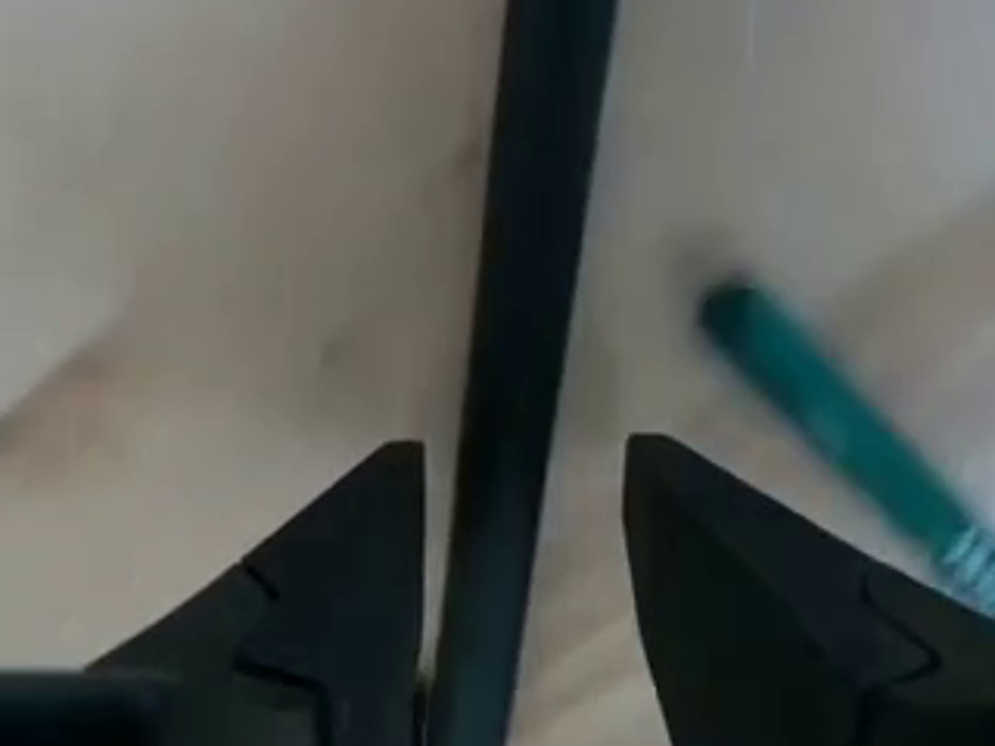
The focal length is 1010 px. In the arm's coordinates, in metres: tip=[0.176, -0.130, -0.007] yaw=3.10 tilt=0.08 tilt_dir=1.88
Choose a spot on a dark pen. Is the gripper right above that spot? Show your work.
Dark pen: pixel (511, 337)
Where the gripper would land: (532, 484)
Gap right in the image ≈ -0.003 m
Gap up in the image ≈ 0.017 m
Image right, in the arm's axes = (cos(yaw), sin(yaw)) = (cos(3.10), sin(3.10)) = (-0.999, 0.042)
Image up, in the arm's axes = (-sin(yaw), cos(yaw)) = (-0.042, -0.999)
Move = gap right × image right + gap up × image up = -0.003 × (-0.999, 0.042) + 0.017 × (-0.042, -0.999) = (0.002, -0.017) m
Target = tip + move = (0.176, -0.130) + (0.002, -0.017) = (0.178, -0.147) m
Distance to move = √(0.002² + (-0.017)²) = 0.017 m
Lined up (within 0.02 m)? 0.017 < 0.02, so yes
